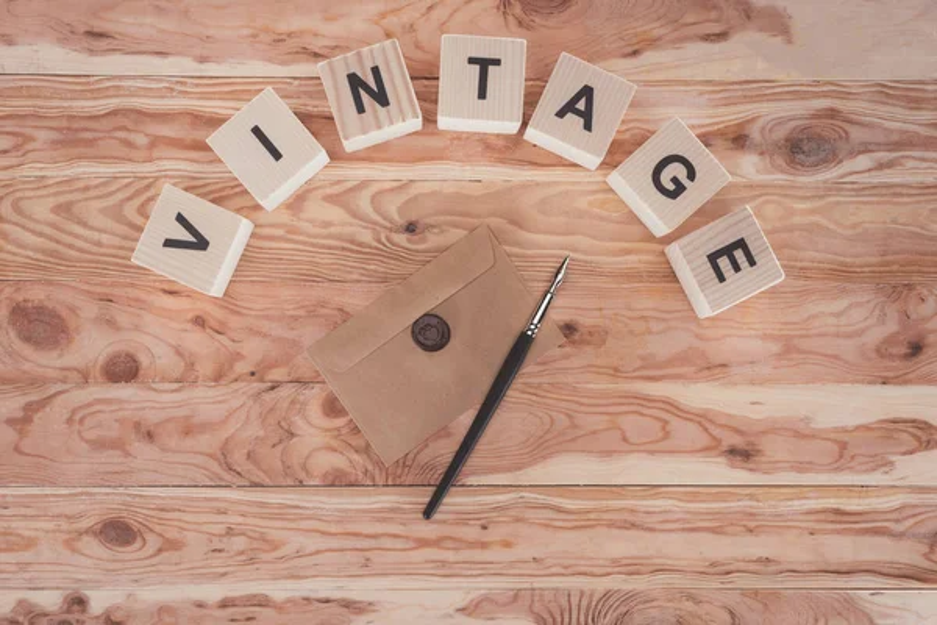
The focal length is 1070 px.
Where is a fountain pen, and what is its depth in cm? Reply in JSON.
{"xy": [495, 394], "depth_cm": 58.3}
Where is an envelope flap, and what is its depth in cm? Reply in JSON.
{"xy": [406, 302], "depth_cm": 59.0}
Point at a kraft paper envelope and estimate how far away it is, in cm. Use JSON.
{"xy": [431, 377], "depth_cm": 58.9}
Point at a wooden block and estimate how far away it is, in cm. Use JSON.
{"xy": [725, 263], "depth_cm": 57.8}
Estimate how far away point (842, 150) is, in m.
0.606
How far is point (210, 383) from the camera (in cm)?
59.2
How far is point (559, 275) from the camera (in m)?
0.589
